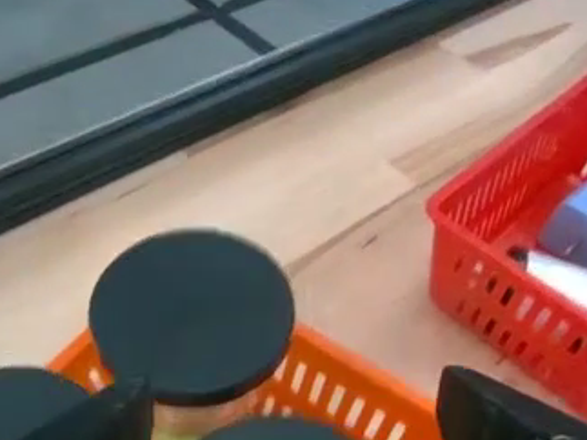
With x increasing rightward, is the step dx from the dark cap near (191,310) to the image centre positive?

Yes.

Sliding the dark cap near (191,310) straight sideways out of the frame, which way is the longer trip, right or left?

Right.

